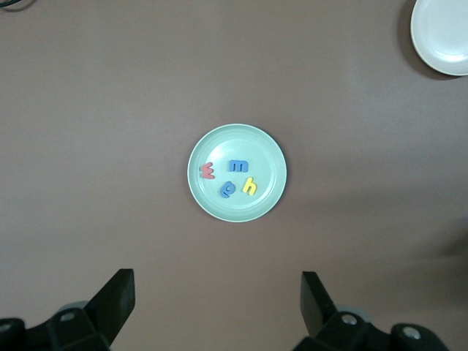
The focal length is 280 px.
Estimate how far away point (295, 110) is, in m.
0.579
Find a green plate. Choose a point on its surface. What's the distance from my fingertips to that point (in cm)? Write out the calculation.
Where the fingertips would meet: at (218, 285), depth ≈ 16.4 cm
Green plate: at (270, 198), depth ≈ 58.2 cm
Ahead = object depth - fingertip depth = 58.2 - 16.4 = 41.8 cm
Right of the fingertips ≈ 8.1 cm
Down from the fingertips ≈ -2.1 cm
Total distance = sqrt(ahead^2 + right^2 + down^2) = sqrt(41.8^2 + 8.1^2 + (-2.1)^2) = 42.6 cm
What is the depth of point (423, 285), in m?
0.612
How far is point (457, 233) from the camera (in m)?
0.596
